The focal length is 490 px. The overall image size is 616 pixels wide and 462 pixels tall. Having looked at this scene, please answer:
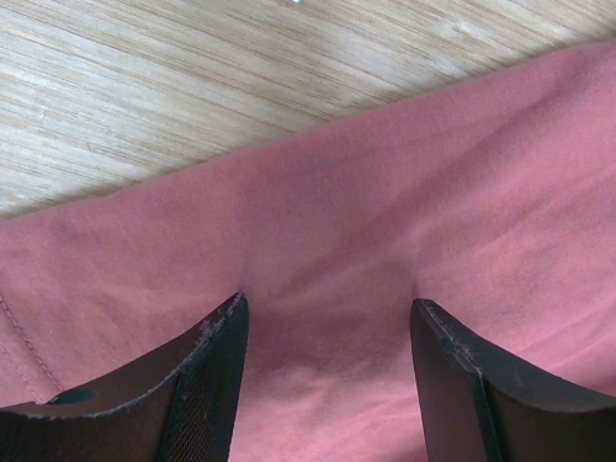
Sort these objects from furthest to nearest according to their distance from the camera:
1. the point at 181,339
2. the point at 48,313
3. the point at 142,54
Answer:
1. the point at 48,313
2. the point at 142,54
3. the point at 181,339

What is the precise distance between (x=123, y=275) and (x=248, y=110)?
61 millimetres

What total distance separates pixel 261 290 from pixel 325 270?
21 mm

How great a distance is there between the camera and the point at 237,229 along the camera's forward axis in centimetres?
14.6

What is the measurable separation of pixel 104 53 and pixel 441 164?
96 mm

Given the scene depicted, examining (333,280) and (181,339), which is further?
(333,280)

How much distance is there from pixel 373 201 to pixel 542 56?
0.063 meters

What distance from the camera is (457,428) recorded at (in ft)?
0.305

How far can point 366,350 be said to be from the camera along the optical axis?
0.529 ft

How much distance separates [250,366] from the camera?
160mm

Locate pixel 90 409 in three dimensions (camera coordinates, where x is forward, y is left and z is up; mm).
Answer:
(68, 30, -25)

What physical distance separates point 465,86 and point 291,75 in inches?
1.91

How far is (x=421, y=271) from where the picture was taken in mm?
152

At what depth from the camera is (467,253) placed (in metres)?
0.150

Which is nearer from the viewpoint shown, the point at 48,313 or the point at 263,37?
the point at 263,37

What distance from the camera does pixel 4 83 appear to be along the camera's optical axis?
5.14 inches

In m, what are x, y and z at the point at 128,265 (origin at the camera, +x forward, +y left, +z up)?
(0.147, 0.053, -0.010)

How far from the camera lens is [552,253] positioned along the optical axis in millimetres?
151

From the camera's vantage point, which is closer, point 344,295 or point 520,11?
point 520,11

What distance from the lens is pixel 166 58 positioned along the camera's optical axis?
13.0 cm

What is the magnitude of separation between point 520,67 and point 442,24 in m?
0.025

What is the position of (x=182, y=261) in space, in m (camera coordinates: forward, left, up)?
(0.147, 0.037, -0.009)

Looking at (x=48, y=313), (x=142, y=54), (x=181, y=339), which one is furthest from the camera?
(x=48, y=313)
